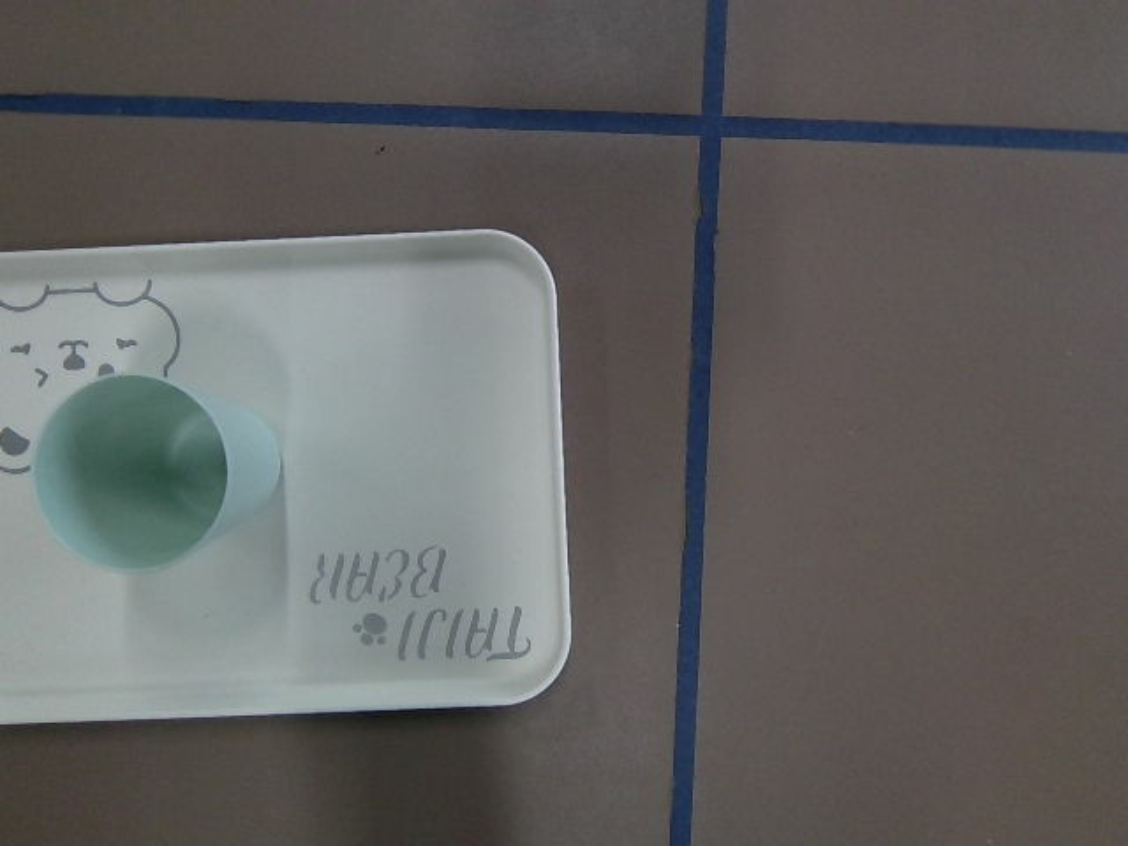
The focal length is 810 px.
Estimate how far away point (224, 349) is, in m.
0.392
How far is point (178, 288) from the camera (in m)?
0.392
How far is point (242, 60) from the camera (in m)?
0.395
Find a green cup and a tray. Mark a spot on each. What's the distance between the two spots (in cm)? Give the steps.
Green cup: at (150, 466), depth ≈ 37.7 cm
Tray: at (397, 580), depth ≈ 38.9 cm
Difference across the image ≈ 12.5 cm
Depth difference = 38.9 - 37.7 = 1.2 cm
Straight-line distance = √(difference across the image² + depth difference²) = √(12.5² + 1.2²) = 12.6 cm
